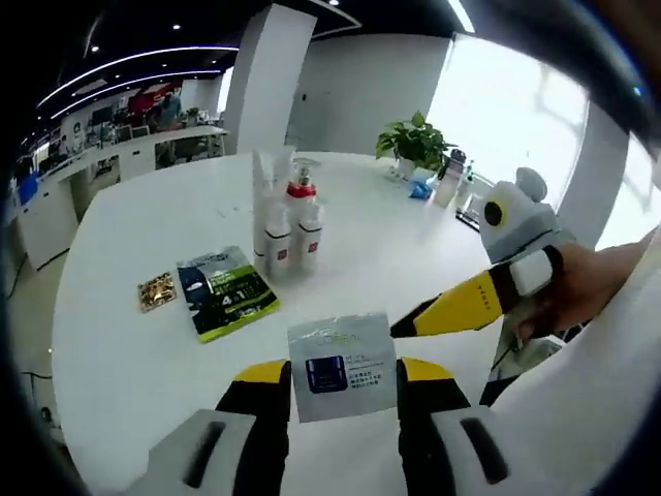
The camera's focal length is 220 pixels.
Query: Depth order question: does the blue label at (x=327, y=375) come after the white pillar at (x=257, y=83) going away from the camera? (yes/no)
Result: No
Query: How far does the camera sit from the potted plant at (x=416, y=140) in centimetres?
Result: 83.7
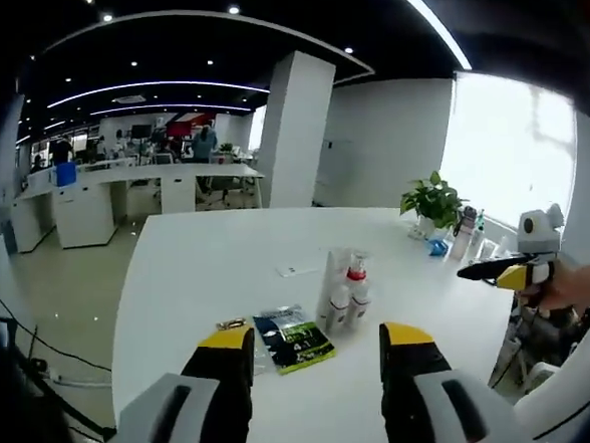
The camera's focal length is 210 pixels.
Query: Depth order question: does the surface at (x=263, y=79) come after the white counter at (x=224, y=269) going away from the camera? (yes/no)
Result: Yes
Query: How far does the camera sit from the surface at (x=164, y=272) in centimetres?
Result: 48.6
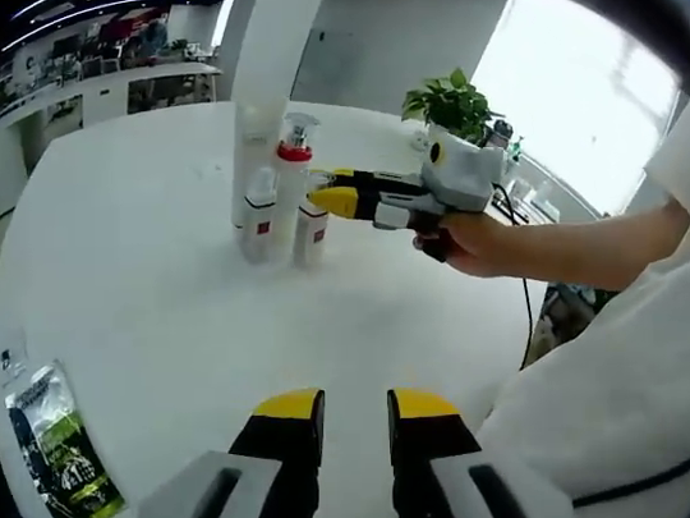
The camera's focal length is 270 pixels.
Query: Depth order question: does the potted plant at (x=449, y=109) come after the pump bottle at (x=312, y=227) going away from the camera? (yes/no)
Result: Yes
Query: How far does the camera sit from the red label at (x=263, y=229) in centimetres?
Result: 28.9
